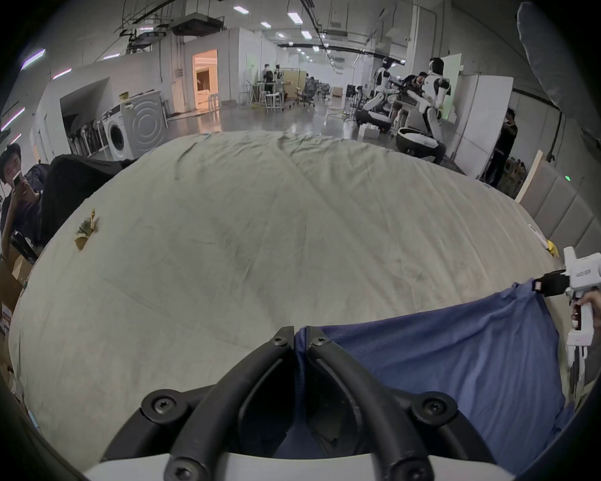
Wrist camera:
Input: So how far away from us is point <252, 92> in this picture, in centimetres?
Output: 484.6 cm
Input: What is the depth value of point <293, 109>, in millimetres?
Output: 4245 mm
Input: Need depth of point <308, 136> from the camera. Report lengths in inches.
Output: 26.1 in
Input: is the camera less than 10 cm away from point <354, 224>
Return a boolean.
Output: false
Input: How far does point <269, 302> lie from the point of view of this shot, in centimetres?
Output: 19.9 cm
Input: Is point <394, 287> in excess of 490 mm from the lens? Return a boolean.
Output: false
